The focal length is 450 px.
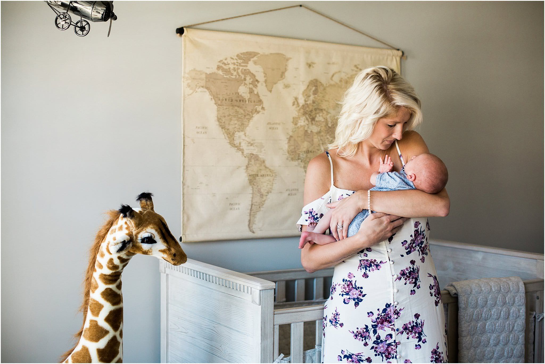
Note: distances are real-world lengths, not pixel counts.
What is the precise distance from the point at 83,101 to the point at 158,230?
0.87m

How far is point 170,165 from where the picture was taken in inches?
80.0

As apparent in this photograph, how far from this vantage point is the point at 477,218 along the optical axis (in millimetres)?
2762

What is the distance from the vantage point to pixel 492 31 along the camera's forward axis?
2770 millimetres

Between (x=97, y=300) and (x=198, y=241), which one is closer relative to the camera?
(x=97, y=300)

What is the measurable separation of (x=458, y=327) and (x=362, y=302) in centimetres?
58

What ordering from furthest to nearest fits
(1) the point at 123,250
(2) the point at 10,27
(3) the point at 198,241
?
(3) the point at 198,241
(2) the point at 10,27
(1) the point at 123,250

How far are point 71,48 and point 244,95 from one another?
75cm

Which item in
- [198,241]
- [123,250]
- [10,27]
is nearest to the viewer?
[123,250]

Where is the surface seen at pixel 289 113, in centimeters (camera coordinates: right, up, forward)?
(9, 34, 222)

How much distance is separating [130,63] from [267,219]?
94 centimetres

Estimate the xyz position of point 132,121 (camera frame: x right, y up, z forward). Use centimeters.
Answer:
(-60, 26, 195)

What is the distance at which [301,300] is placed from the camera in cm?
223

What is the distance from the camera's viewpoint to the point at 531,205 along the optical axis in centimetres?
294

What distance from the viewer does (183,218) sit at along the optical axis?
2.04 m

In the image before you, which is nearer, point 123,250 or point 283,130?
point 123,250

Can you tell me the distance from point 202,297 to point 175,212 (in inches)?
20.5

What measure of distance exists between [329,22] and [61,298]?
1788mm

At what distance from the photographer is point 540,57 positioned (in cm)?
293

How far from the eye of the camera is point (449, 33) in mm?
2639

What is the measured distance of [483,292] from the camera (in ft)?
5.57

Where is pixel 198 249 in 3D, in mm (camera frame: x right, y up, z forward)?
(-343, -309, 2098)
